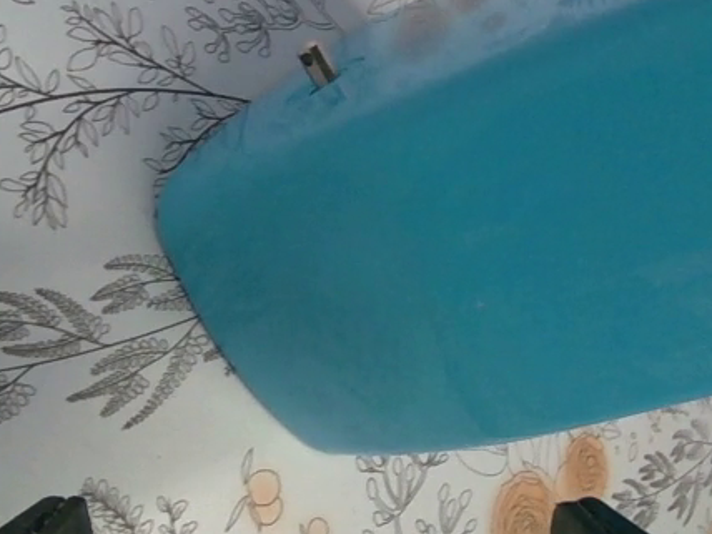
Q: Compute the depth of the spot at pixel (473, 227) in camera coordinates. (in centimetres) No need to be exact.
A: roughly 12 centimetres
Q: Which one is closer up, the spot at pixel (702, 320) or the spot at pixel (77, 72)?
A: the spot at pixel (702, 320)
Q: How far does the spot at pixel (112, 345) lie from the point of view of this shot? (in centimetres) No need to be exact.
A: roughly 15 centimetres
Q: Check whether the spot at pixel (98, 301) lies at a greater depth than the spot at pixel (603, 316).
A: yes
